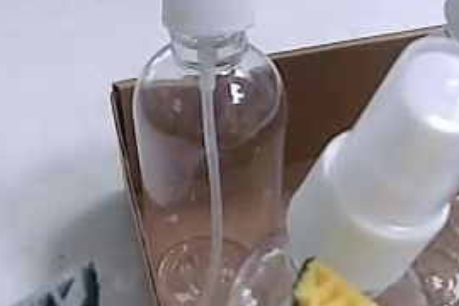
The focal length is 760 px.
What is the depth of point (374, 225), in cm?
13.0
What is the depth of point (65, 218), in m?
0.30
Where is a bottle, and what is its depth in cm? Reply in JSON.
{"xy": [211, 92], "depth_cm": 20.4}
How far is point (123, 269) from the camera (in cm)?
28.4
